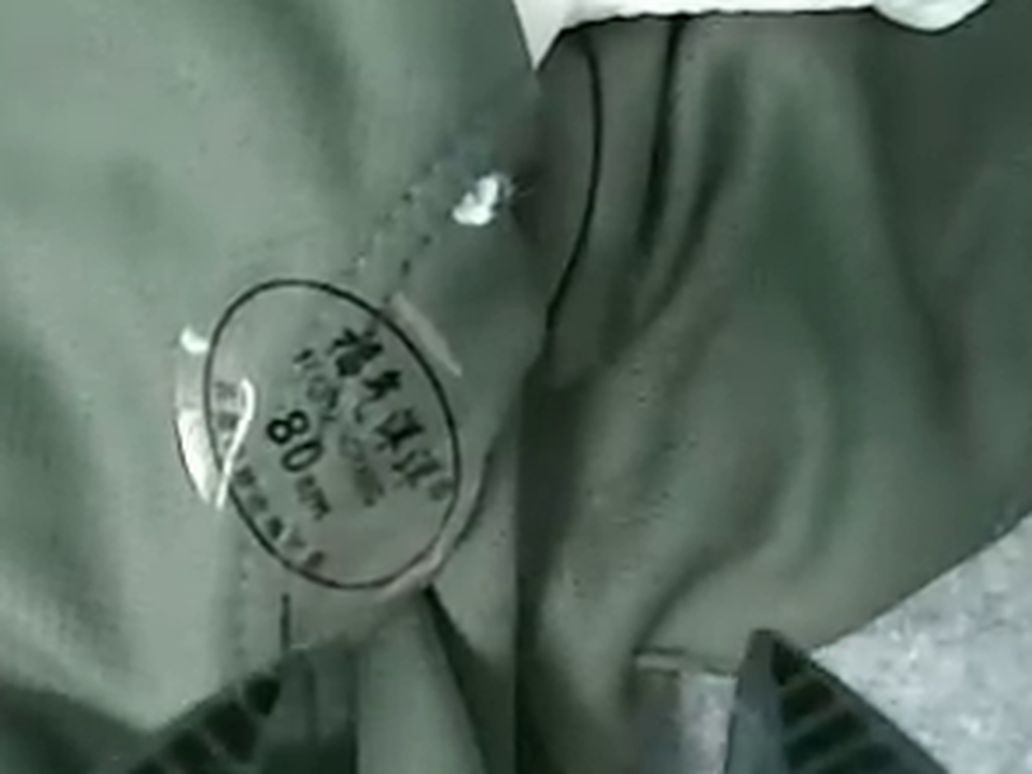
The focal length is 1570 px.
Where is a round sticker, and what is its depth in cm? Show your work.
Location: (334, 446)
Opposite edges: (208, 436), (456, 436)
Size in the image = 456 − 208 = 248 px
Real size ≈ 2.3 cm
Depth = focal length × real size ÷ size in the image = 1570 × 2.3 ÷ 248 = 14.6 cm
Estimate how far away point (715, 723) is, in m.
0.198
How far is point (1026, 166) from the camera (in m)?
0.167
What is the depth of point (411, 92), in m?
0.140
